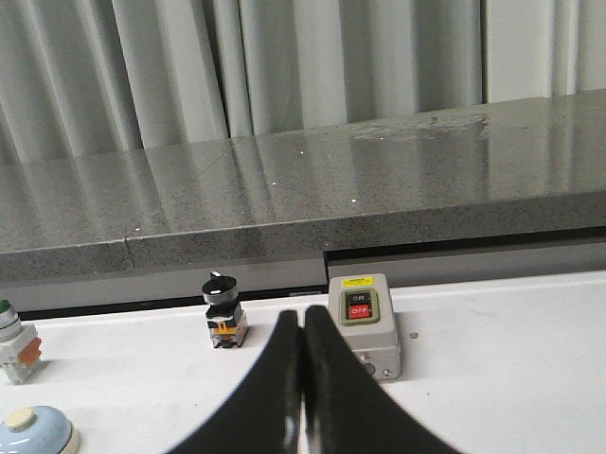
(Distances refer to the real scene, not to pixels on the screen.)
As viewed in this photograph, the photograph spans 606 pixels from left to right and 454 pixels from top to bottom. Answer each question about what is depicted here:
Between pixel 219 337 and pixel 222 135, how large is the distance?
0.747 meters

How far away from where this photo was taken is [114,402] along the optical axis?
418 mm

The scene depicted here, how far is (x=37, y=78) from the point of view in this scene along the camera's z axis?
115.5cm

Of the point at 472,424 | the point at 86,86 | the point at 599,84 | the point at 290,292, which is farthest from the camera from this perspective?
the point at 86,86

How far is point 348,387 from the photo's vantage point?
0.254ft

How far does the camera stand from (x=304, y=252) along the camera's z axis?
517mm

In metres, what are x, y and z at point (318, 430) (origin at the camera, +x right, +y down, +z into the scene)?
(0.003, 0.032, 0.071)

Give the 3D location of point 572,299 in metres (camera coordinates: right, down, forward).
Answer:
(0.266, 0.081, 0.459)

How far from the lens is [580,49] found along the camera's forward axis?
0.964 metres

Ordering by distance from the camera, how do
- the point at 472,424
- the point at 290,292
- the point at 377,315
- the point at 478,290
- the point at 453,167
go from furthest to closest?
the point at 453,167 → the point at 290,292 → the point at 478,290 → the point at 377,315 → the point at 472,424

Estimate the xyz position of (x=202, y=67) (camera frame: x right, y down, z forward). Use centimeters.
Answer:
(-22.3, -33.9, 106.9)

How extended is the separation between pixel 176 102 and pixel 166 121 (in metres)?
0.055

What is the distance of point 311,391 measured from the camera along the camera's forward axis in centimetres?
8.7

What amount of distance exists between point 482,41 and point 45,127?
1.070m

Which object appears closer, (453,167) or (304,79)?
(453,167)

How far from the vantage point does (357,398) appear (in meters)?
0.074

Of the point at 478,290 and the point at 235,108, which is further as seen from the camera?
the point at 235,108

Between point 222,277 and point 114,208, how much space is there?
0.944ft

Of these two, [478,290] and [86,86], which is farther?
[86,86]

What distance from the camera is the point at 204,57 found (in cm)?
106.4

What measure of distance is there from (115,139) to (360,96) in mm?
619

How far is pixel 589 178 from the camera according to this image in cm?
49.9

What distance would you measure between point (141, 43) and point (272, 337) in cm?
112.6
